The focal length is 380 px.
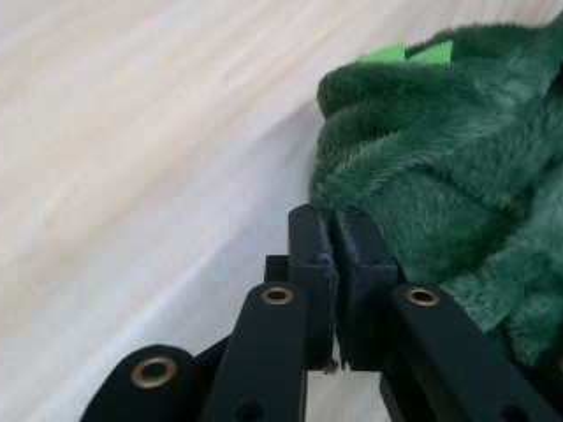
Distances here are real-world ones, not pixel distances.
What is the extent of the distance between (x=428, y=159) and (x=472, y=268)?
4.5 centimetres

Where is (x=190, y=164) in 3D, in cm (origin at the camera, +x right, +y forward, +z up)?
(-3.8, 16.4, 2.0)

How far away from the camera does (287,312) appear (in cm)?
6.8

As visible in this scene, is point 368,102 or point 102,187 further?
point 102,187

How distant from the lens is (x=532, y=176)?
12.7cm

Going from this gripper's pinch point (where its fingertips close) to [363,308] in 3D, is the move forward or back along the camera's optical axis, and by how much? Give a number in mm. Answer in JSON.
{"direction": "back", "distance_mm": 35}

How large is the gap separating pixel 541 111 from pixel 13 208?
0.199m

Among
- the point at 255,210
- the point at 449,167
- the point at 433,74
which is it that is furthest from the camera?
the point at 255,210

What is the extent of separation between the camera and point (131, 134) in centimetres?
17.0

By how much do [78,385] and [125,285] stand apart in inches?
1.36

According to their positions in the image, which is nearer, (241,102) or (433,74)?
(433,74)

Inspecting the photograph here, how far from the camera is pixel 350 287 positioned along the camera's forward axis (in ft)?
0.259

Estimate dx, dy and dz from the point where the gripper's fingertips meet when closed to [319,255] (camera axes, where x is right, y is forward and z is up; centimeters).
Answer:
(-0.5, -3.1, -0.2)

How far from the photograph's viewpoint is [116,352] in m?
0.129

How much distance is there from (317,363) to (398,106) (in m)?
0.070

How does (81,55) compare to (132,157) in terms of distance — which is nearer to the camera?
(132,157)

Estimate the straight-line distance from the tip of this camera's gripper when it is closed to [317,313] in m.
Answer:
0.036

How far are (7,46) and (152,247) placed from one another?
5.42 inches

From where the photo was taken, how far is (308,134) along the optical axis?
0.565 ft

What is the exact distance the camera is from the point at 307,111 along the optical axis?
0.585 ft

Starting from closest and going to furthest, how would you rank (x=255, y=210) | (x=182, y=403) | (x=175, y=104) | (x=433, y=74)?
1. (x=182, y=403)
2. (x=433, y=74)
3. (x=255, y=210)
4. (x=175, y=104)

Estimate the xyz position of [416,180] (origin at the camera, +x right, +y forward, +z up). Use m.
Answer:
(0.045, 0.127, 0.010)

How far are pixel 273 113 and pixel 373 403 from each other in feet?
0.412

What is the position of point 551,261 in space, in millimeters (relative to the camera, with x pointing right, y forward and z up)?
(79, 108, -15)

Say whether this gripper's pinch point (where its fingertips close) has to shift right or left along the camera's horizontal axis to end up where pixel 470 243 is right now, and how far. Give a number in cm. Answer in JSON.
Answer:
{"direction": "right", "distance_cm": 5.0}

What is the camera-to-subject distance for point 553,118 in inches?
5.01

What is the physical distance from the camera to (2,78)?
0.183 metres
